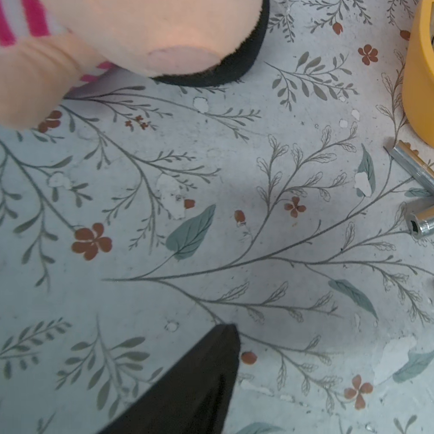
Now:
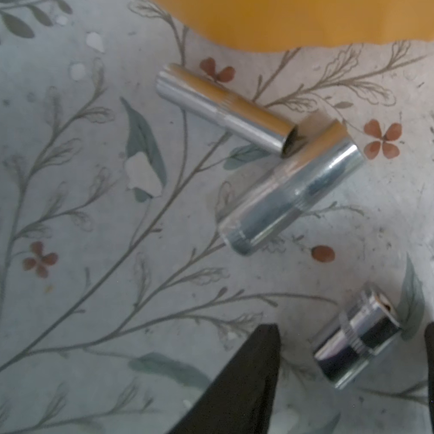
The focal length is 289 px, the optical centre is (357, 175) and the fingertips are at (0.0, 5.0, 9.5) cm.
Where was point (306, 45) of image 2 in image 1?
out of view
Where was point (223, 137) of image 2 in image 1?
[407, 180]
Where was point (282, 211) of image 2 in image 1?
out of view
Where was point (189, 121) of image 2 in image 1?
[392, 166]
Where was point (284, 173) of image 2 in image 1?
out of view
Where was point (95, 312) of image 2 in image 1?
[317, 246]
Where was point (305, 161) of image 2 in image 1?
out of view
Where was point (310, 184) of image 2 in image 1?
out of view
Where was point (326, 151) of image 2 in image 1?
out of view
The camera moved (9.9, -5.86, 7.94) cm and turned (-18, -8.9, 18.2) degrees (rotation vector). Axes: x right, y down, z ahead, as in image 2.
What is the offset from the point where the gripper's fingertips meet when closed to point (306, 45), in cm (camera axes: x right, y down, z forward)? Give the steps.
In image 1: out of view, so can't triangulate
Depth by eye ≈ 9.6 cm
Right of the camera ≈ -1.7 cm
Down from the camera ≈ -4.1 cm
Offset = (right, down, depth) − fingertips = (-1.7, -4.1, 9.6) − (0.0, 5.0, 9.5) = (-1.7, -9.1, 0.1) cm
Would closing now pinch that exact spot? no
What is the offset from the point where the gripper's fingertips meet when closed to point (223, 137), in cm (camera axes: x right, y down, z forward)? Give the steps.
In image 1: (407, 180)
Lens distortion: small
Corrected for the turn = (407, 180) rotated by (18, 8.9, -18.2) degrees = (442, 61)
Shift in x = 442 − 223 = 219 px
Pixels from centre = 442 − 357 = 85 px
Depth = (focal length × move right − pixels from centre × move ahead) ÷ shift = (289 × 9.9 − 85 × 7.94) ÷ 219 = (2861.1 − 674.9) ÷ 219 = 2186.2 ÷ 219 = 10.0 cm
Right of the camera = (x − centre x) × depth ÷ focal length = (223 − 357) × 10.0 ÷ 289 = -4.6 cm
Down from the camera = (y − centre y) × depth ÷ focal length = (137 − 175) × 10.0 ÷ 289 = -1.3 cm
Offset = (right, down, depth) − fingertips = (-4.6, -1.3, 10.0) − (0.0, 5.0, 9.5) = (-4.6, -6.3, 0.5) cm
Would closing now pinch that exact spot? no
